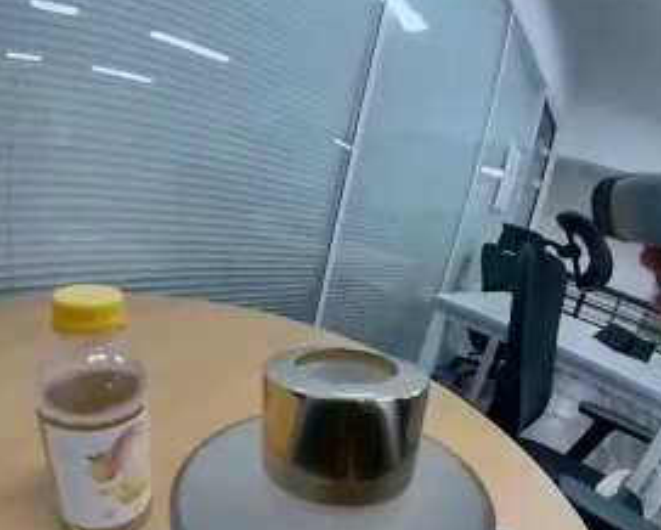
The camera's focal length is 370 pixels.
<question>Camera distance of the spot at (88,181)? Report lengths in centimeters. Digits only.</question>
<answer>66.9</answer>
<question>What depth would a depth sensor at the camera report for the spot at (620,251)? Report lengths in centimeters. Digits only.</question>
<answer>404.8</answer>
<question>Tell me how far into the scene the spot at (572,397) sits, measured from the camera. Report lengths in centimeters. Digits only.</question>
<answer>266.1</answer>
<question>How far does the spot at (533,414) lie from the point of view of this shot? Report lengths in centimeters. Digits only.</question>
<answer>78.5</answer>
